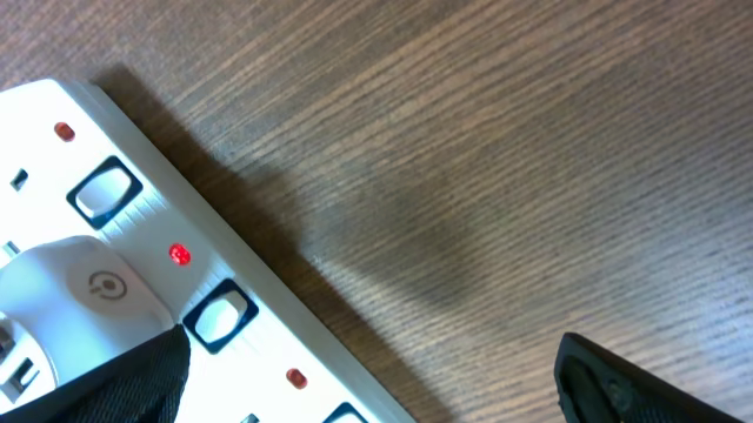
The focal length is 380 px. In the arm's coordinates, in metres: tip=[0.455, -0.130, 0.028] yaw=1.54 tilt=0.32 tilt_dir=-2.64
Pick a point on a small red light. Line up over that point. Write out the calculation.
Small red light: pixel (179, 252)
Where the gripper would land: (390, 296)
Error right in the image ~ -0.064 m
Error up in the image ~ 0.017 m
Image right, in the arm's axes = (cos(yaw), sin(yaw)) = (cos(1.54), sin(1.54)) = (0.031, 1.000)
Image up, in the arm's axes = (-sin(yaw), cos(yaw)) = (-1.000, 0.031)
Move = error right * image right + error up * image up = -0.064 * (0.031, 1.000) + 0.017 * (-1.000, 0.031) = (-0.019, -0.063) m
Goal = tip + move = (0.455, -0.130) + (-0.019, -0.063) = (0.436, -0.193) m
Distance to move = sqrt((-0.019)**2 + (-0.063)**2) = 0.066 m
Lined up before moving (within 0.02 m)? 0.066 >= 0.02, so no
